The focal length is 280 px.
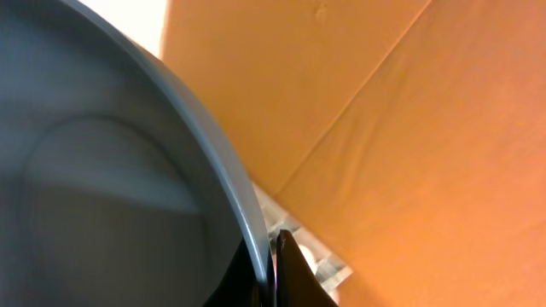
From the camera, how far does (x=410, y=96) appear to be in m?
0.38

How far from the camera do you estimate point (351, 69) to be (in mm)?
408

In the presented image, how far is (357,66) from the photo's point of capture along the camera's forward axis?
0.40 m

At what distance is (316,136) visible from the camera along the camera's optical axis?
490 mm

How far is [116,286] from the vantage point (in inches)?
5.66

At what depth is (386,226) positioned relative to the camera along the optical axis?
0.49 metres

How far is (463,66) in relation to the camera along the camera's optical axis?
1.098ft

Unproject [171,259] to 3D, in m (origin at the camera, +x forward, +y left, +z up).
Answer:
(0.135, 0.048, -0.053)

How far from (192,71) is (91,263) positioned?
499 mm

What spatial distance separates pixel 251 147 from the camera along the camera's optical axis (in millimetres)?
584

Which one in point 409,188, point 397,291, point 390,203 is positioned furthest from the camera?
point 397,291

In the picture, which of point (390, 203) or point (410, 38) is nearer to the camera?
point (410, 38)

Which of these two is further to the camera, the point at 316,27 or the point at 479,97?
the point at 316,27

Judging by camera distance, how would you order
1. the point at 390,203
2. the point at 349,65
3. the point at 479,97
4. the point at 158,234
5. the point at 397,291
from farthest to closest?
the point at 397,291 → the point at 390,203 → the point at 349,65 → the point at 479,97 → the point at 158,234

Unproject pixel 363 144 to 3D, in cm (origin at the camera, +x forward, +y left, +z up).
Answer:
(44.9, -15.2, 1.2)

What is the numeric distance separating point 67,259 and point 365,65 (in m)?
0.39

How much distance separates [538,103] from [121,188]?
42.4 centimetres

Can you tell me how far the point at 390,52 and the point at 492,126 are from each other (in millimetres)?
158

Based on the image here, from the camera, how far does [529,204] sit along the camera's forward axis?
0.36 m

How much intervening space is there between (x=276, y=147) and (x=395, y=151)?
218mm

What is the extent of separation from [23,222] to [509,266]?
572 millimetres

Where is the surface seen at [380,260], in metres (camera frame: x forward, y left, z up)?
(0.527, -0.210, -0.207)

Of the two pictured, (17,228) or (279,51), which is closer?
(17,228)
